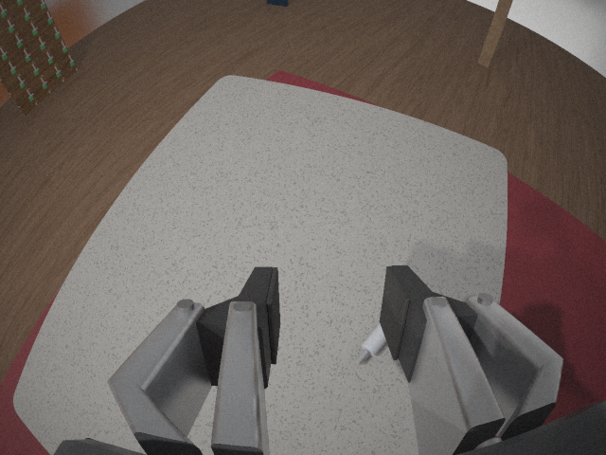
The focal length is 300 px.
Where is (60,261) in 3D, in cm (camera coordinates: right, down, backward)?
(-123.1, 17.0, -117.5)

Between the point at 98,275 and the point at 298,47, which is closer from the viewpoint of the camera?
the point at 98,275

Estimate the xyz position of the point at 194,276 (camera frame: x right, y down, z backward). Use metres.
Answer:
(-0.083, 0.037, -0.218)

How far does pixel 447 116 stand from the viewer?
1.554m

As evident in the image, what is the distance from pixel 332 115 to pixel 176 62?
2272mm

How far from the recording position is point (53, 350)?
185 mm

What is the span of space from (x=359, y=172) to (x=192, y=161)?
158 mm

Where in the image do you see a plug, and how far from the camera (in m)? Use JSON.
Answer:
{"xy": [371, 345], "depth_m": 0.180}

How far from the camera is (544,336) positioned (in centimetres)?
18.1

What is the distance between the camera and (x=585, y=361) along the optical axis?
6.44 inches

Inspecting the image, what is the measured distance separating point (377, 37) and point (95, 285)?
2527mm

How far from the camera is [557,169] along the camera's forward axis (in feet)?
4.486

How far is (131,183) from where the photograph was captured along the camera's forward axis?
0.266 m

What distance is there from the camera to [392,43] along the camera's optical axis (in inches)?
78.37

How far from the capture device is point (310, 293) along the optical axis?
0.690 feet

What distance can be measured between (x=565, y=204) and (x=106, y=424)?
1.983 meters

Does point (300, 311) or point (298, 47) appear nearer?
point (300, 311)

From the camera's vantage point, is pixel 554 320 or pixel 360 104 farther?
pixel 360 104
